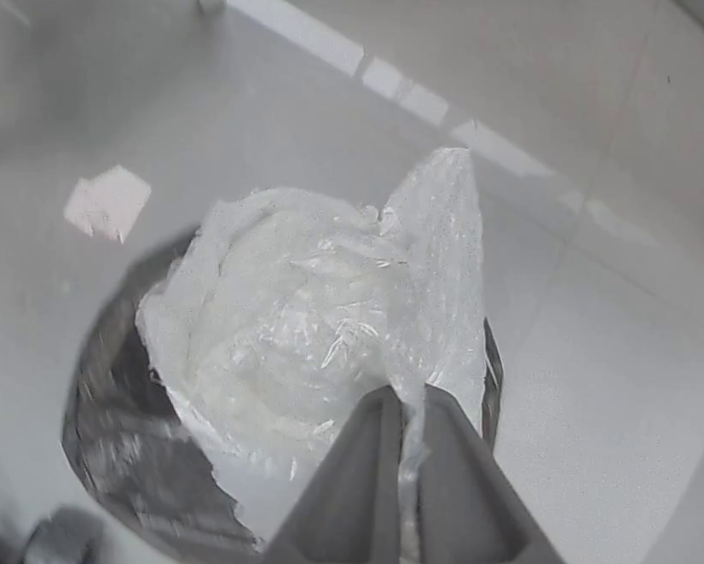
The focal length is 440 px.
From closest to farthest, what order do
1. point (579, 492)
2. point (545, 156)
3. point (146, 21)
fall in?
point (146, 21), point (545, 156), point (579, 492)

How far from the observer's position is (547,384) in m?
0.557

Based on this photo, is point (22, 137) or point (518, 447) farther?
point (518, 447)

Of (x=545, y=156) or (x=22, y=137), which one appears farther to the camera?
(x=545, y=156)

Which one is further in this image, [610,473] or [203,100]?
[610,473]

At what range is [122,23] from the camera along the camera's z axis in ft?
1.353

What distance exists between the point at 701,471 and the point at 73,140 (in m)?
1.043

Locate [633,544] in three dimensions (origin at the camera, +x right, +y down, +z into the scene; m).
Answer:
(0.457, 0.480, 0.646)

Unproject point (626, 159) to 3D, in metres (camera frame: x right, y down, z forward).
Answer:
(0.377, -0.152, 0.522)

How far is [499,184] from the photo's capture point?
0.502 meters

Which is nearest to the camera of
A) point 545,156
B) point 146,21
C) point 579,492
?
point 146,21

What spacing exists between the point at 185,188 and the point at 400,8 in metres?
0.324

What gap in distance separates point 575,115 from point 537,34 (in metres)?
0.120

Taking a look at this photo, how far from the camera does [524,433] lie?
56.4 centimetres

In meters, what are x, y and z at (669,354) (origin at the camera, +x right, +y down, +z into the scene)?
(0.472, 0.134, 0.585)

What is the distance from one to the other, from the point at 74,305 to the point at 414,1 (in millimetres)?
526

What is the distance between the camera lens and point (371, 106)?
0.466 m

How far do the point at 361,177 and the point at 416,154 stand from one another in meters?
0.070

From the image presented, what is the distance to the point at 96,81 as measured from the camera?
0.420 meters

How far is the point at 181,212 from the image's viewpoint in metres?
0.457

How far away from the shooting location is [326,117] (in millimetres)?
462

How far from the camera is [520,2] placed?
46.7 centimetres

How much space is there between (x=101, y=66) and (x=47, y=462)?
1.518 feet
